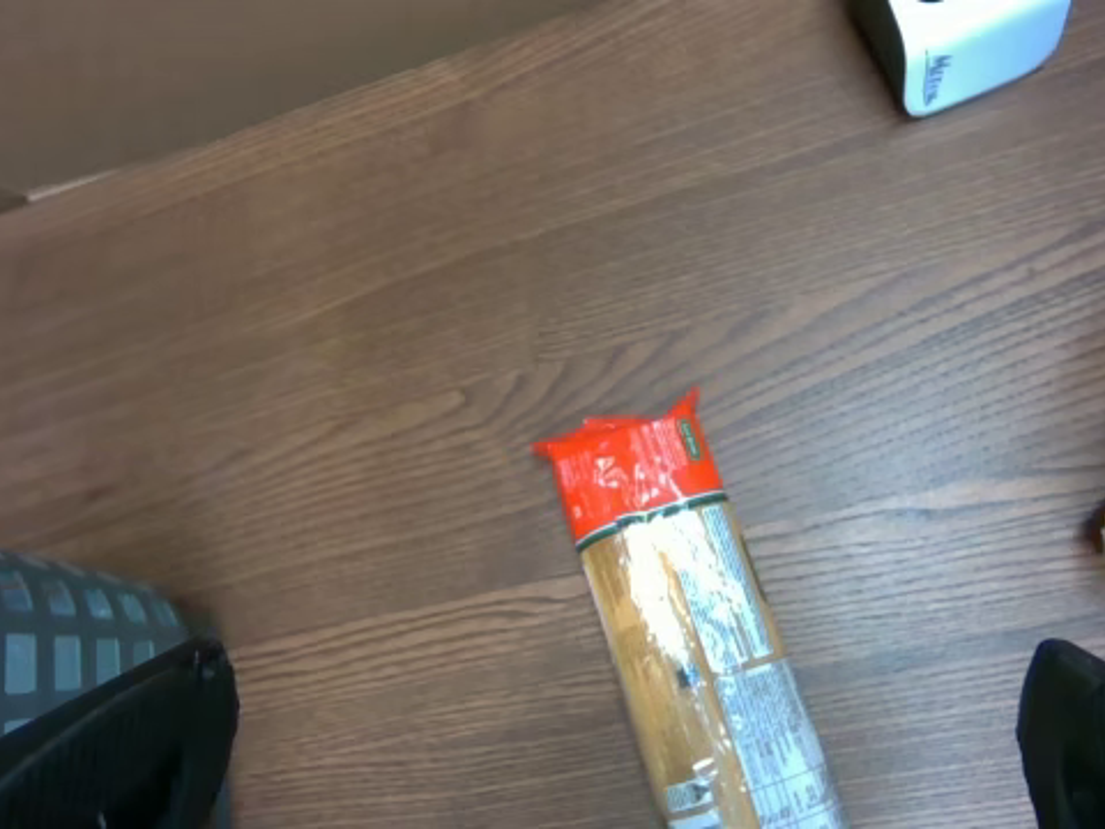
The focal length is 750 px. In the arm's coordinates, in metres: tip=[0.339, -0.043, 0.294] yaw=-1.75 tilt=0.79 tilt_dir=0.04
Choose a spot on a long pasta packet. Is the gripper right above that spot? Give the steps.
Long pasta packet: at (721, 724)
Where the gripper would land: (735, 663)
Error right in the picture ≈ -0.006 m
Error up in the picture ≈ -0.027 m
Picture right, in the arm's axes = (cos(yaw), sin(yaw)) = (cos(-1.75), sin(-1.75)) = (-0.178, -0.984)
Picture up, in the arm's axes = (-sin(yaw), cos(yaw)) = (0.984, -0.178)
Move = error right · picture right + error up · picture up = -0.006 · (-0.178, -0.984) + (-0.027) · (0.984, -0.178) = (-0.025, 0.011) m
New position = tip + move = (0.339, -0.043) + (-0.025, 0.011) = (0.314, -0.032) m
Distance to move = √((-0.025)² + 0.011²) = 0.027 m
Lined up (within 0.02 m)? 0.027 ≥ 0.02, so no
